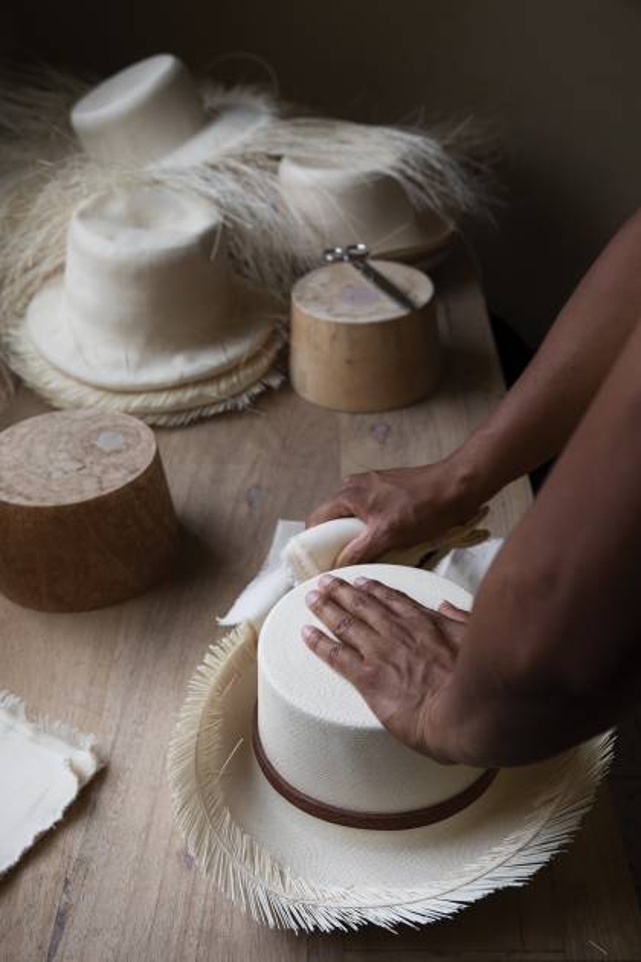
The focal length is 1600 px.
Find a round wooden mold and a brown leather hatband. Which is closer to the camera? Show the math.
Round wooden mold: pixel (363, 339), depth ≈ 173.8 cm
Brown leather hatband: pixel (367, 816), depth ≈ 116.7 cm
Comparison: 116.7 < 173.8
Answer: brown leather hatband
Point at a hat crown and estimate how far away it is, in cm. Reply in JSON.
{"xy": [341, 718], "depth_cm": 115.0}
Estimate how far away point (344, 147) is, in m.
1.977
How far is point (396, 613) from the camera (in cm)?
120.9
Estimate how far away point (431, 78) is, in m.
2.442
